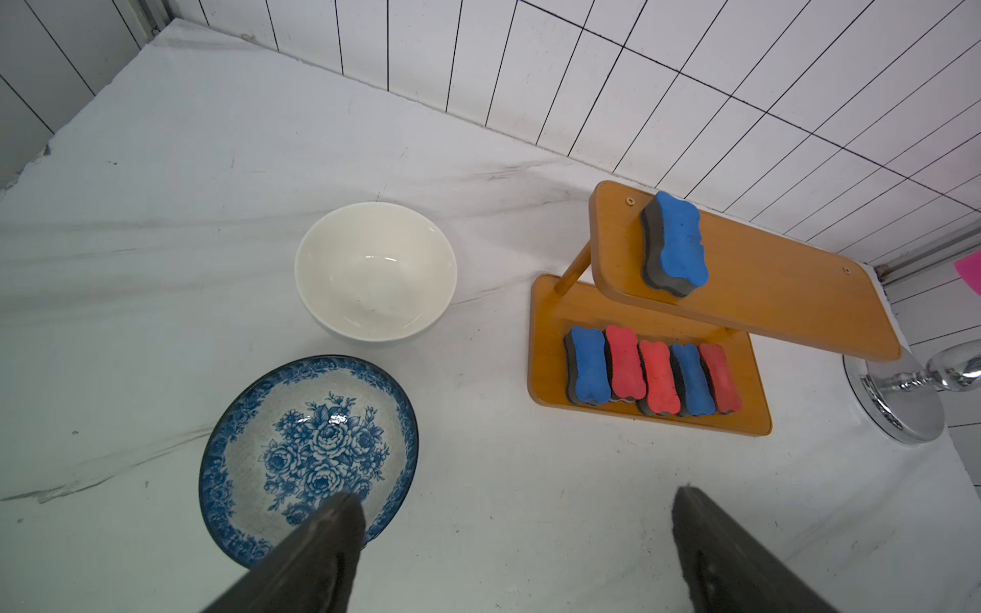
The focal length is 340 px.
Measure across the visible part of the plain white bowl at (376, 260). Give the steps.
True span ~ 11.8 cm
Edges: (295, 271), (456, 271)
Span in pixels = 456 - 295 = 161 px
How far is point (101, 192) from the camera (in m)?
0.286
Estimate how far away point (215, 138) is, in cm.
33.7
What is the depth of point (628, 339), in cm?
35.4
